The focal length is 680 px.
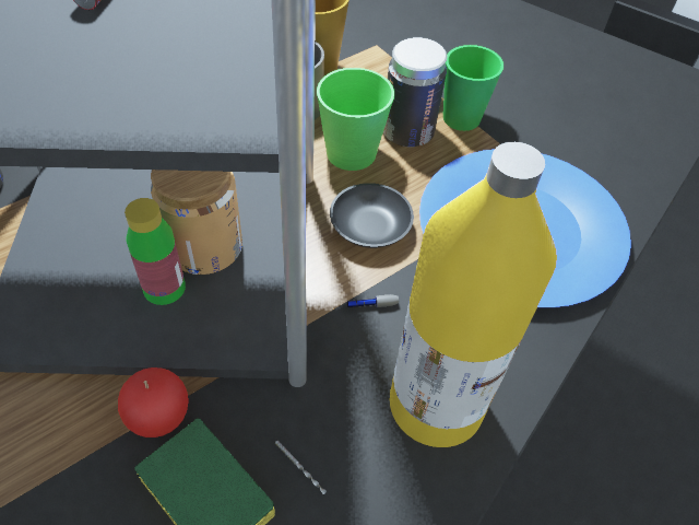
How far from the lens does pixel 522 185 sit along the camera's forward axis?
1.275 ft

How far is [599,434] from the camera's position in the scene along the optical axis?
1.606 meters

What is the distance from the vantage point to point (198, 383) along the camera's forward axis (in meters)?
0.638

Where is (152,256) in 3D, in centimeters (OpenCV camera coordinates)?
(-17.9, -0.5, 61.0)

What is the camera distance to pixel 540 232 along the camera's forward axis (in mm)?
422

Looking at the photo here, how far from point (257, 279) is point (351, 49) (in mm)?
429

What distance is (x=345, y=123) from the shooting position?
0.747m

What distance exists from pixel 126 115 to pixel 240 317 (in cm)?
28.1

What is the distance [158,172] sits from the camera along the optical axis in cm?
62.3

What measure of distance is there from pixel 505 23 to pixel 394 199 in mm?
415

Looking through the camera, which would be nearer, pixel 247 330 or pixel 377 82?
pixel 247 330

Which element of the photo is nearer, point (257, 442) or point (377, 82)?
point (257, 442)

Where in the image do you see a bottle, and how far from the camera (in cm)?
(154, 253), 60.7 cm

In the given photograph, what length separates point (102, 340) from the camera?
2.109ft

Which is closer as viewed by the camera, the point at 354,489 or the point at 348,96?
the point at 354,489

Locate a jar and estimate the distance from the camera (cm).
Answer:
(200, 217), 62.1 cm

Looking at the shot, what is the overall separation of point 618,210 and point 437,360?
38.7 centimetres

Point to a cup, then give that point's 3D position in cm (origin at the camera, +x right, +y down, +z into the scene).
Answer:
[351, 131], at (0.2, -14.5, 75.8)

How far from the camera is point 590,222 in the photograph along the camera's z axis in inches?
30.53

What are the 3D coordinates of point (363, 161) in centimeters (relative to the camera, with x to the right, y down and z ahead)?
(1.6, -12.0, 80.8)
